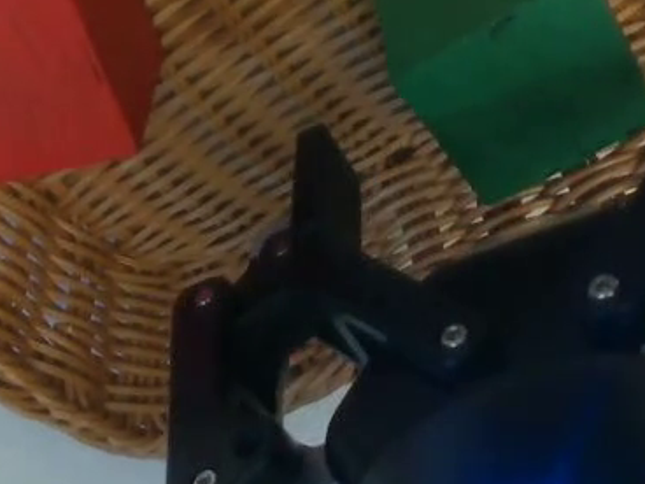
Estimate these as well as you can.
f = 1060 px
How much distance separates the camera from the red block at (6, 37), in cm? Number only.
23
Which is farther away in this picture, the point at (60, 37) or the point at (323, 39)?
point at (323, 39)
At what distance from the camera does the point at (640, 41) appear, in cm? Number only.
29
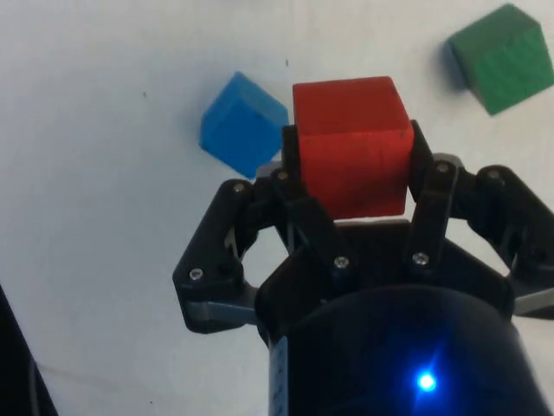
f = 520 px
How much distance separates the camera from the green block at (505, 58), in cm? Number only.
36
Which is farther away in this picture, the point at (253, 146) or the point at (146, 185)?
point at (146, 185)
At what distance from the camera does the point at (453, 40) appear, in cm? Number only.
39
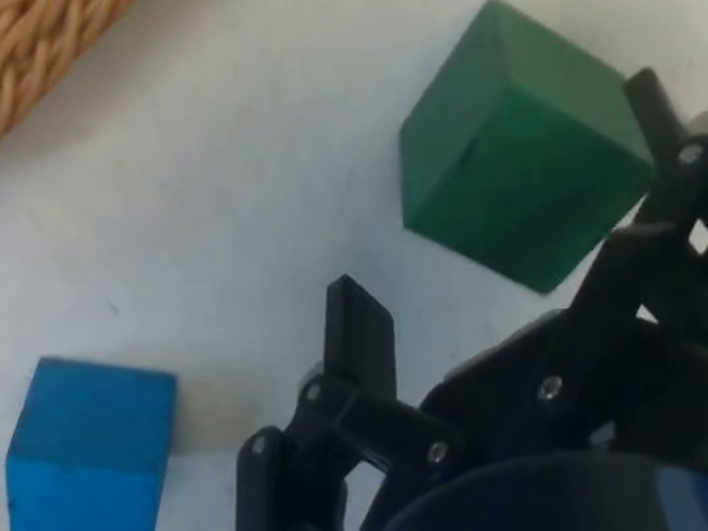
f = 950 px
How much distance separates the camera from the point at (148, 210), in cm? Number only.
31
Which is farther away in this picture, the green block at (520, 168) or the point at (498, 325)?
point at (498, 325)
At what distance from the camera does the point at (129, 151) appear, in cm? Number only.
30
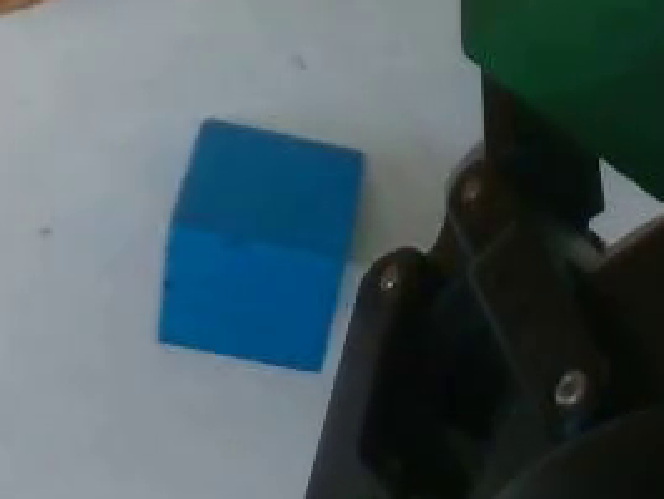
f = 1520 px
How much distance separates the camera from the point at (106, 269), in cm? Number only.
51
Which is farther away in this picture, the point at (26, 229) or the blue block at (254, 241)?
point at (26, 229)
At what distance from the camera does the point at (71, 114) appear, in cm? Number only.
46
